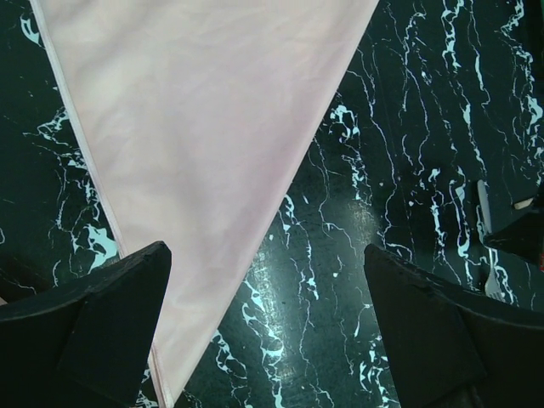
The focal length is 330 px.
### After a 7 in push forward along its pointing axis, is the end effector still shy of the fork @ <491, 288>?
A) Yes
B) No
B

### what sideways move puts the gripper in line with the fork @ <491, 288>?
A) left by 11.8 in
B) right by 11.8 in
B

